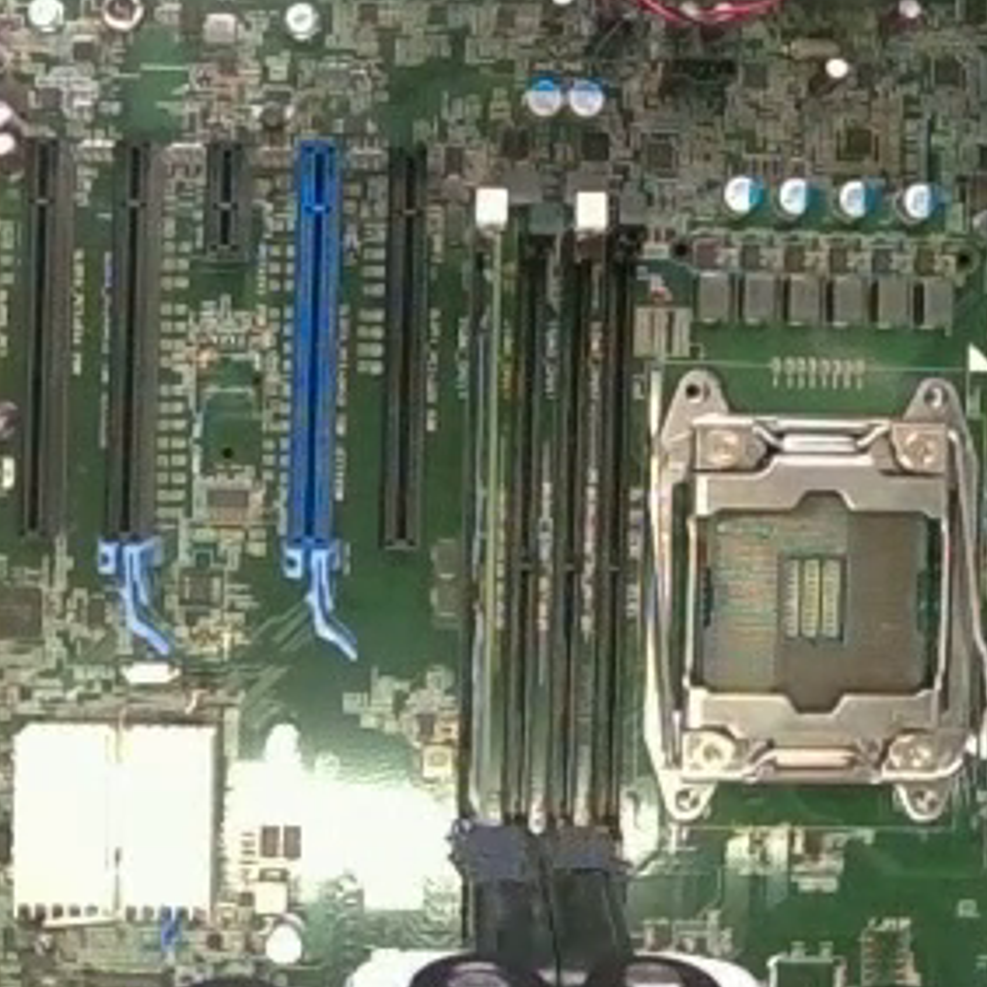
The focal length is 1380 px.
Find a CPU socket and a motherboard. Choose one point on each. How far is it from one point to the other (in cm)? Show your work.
CPU socket: at (813, 603), depth ≈ 32.2 cm
Motherboard: at (411, 404), depth ≈ 32.1 cm
Difference across the image ≈ 10.5 cm
Depth difference = 32.2 - 32.1 = 0.1 cm
Distance = √(difference across the image² + depth difference²) = √(10.5² + 0.1²) = 10.5 cm
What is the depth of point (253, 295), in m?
0.321
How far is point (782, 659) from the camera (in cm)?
32.2
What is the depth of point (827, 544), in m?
0.322
